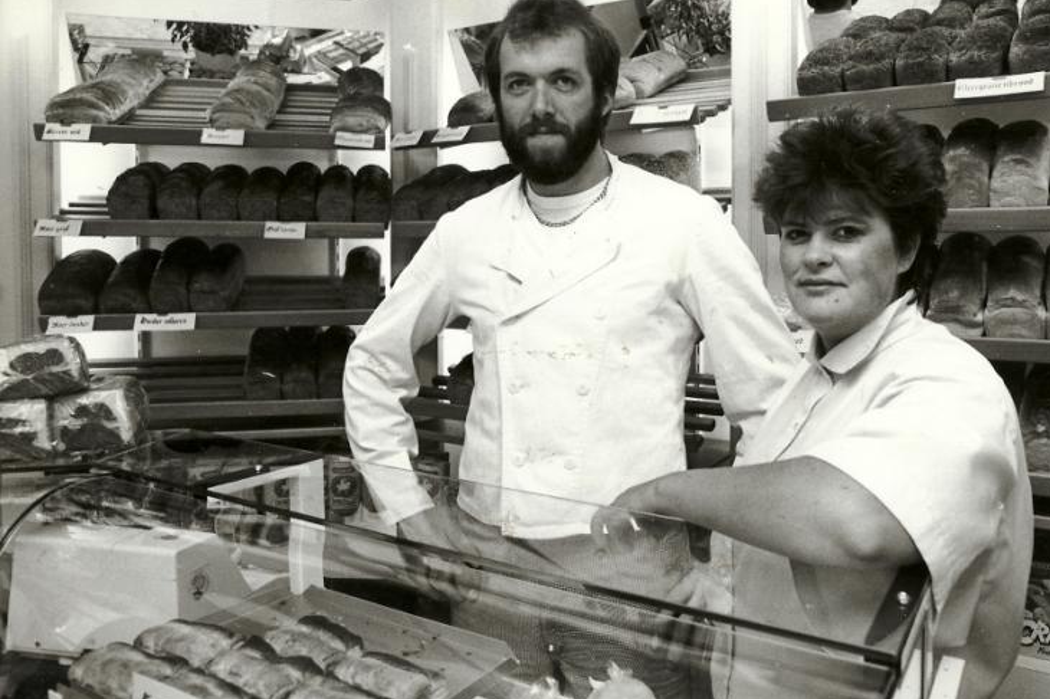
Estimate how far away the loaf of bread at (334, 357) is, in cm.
328.1
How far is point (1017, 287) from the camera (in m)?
2.174
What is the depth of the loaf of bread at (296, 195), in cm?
320.9
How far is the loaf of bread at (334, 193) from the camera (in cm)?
319.7
